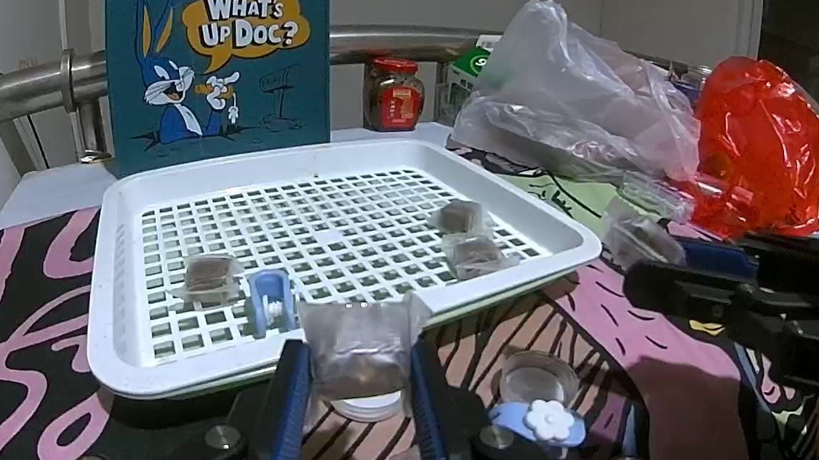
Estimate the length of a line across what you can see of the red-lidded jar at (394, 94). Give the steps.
True size ~ 8.8 cm
Endpoints: (363, 94), (424, 94)
Apparent size = 424 - 363 = 61 px
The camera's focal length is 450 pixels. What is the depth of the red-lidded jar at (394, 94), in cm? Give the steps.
Depth = focal length * true size / apparent size = 450 * 8.8 / 61 = 64.9 cm
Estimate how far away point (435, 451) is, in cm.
7.7
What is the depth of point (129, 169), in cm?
45.0
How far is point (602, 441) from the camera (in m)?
0.18
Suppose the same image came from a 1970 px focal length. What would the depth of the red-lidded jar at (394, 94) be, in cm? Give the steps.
Depth = focal length * true size / apparent size = 1970 * 8.8 / 61 = 284.2 cm
